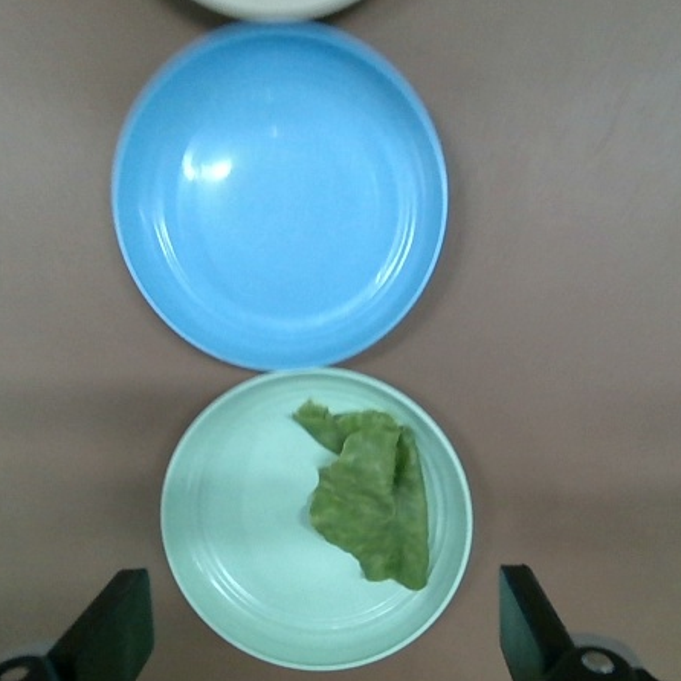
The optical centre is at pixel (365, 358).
How far is the lettuce from the fingertips along the camera's axes (x right, y down, z forward)? Express x, y, z in metres as the signed offset from the fingertips to it. (0.014, 0.030, 0.224)
